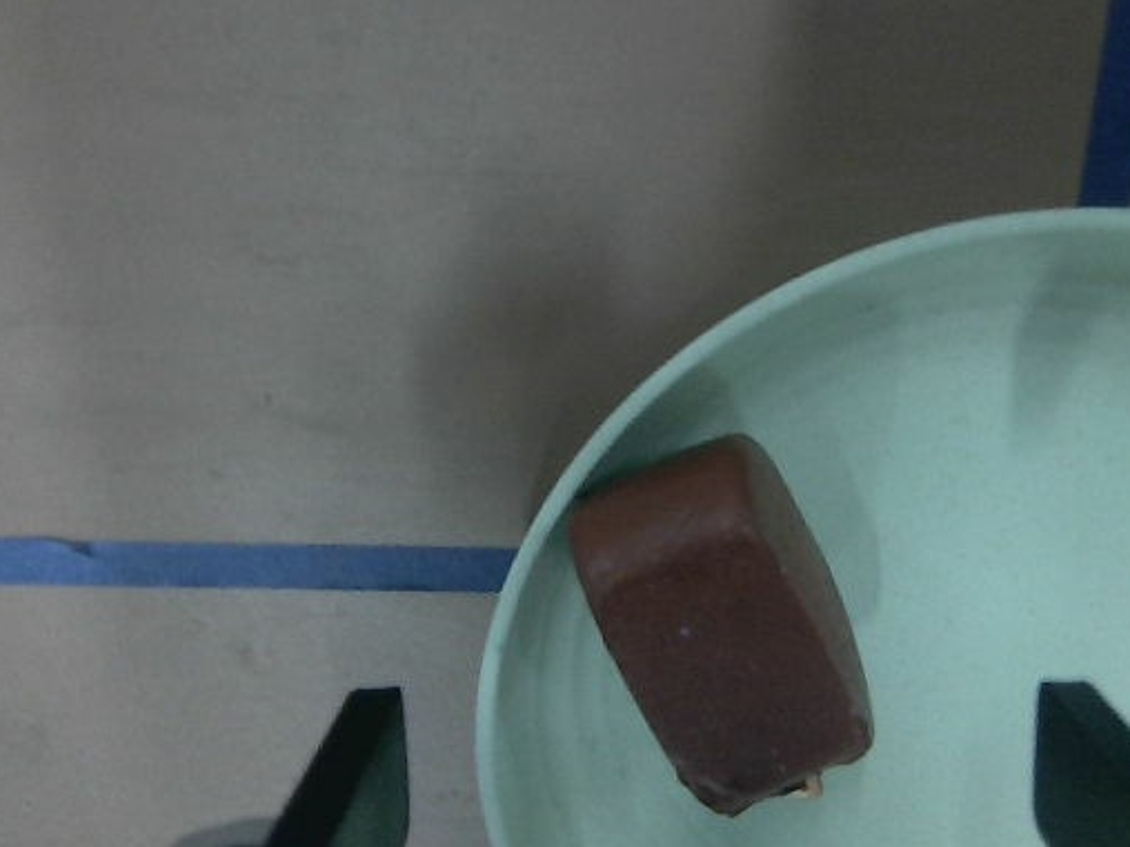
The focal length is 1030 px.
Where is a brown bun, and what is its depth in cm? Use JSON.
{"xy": [724, 623], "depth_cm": 15.8}
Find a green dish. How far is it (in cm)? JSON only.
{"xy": [1073, 472], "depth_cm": 19.8}
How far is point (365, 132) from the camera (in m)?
0.179
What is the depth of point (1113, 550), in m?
0.203
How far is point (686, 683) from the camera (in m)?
0.162
